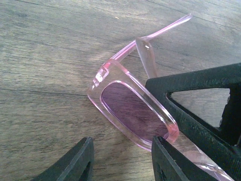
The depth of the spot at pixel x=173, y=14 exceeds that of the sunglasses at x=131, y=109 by 7.6 cm.
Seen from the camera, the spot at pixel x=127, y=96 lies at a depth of 12.6 cm.
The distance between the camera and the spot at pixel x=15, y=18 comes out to 11.0 cm.
